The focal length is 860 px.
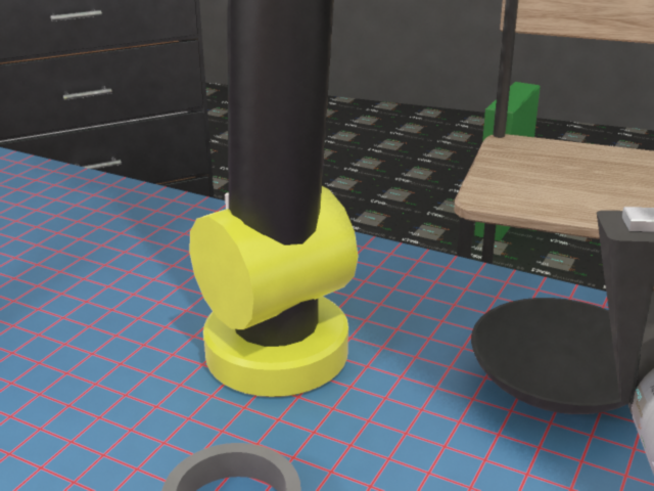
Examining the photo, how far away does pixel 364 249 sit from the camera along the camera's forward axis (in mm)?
940

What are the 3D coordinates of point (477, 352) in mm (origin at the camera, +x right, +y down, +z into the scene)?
(126, 90, 717)

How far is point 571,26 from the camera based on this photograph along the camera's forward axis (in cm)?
181.8

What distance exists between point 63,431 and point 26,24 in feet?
4.27

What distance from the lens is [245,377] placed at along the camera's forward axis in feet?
2.32

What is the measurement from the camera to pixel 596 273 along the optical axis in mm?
2334

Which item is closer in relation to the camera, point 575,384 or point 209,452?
point 209,452

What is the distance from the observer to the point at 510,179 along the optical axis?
176.6 centimetres

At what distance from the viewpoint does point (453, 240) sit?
2503 mm

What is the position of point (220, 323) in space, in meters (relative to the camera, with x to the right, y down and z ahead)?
(-0.094, 0.069, 0.749)

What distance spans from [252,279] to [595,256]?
1.95 m

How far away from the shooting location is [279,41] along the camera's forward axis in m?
0.58

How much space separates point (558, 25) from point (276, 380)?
137.4cm

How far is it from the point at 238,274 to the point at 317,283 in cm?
7.0

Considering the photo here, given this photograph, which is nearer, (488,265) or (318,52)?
(318,52)

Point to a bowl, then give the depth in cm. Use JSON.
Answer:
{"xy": [550, 354], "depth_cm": 76.0}

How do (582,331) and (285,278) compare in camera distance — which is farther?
(582,331)

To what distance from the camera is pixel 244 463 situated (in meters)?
0.63
